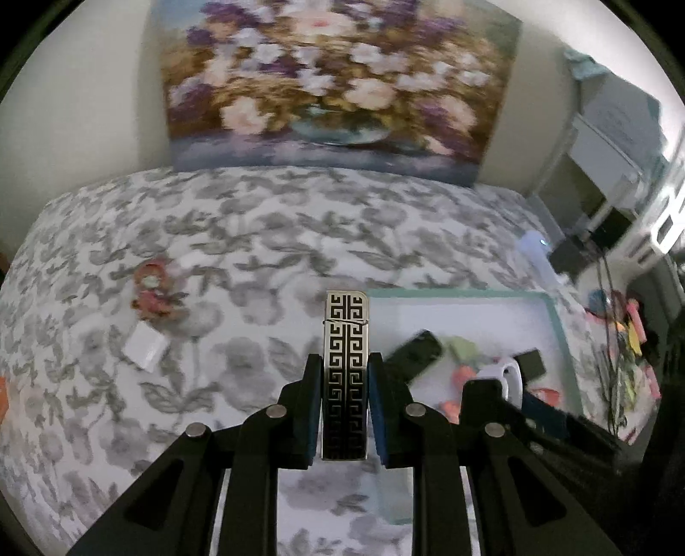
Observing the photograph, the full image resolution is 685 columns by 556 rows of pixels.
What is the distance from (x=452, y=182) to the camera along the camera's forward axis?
0.456m

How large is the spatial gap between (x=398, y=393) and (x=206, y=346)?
224mm

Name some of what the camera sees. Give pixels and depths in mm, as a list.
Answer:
- patterned lighter (344, 342): 117 mm
- bedspread (266, 223): 340 mm
- bed (299, 223): 346 mm

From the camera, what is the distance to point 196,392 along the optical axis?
0.218 m

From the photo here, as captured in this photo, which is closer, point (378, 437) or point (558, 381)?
point (378, 437)

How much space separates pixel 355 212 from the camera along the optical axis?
37.0cm

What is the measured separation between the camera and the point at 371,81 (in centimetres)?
31.0

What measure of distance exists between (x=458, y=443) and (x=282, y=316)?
0.231 metres

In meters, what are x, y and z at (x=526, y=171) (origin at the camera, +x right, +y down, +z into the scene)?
(0.472, -0.309, 0.490)

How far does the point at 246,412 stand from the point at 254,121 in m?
0.421

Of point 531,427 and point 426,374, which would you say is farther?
point 426,374

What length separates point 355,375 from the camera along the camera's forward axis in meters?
0.113

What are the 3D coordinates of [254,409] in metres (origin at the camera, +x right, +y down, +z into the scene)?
(-0.081, 0.110, 0.220)

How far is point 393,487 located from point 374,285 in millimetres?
223

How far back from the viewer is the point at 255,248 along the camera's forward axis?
0.314 m

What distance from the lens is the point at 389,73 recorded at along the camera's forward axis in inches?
11.73

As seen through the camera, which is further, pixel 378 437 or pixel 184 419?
pixel 184 419

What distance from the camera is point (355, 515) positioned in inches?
6.96
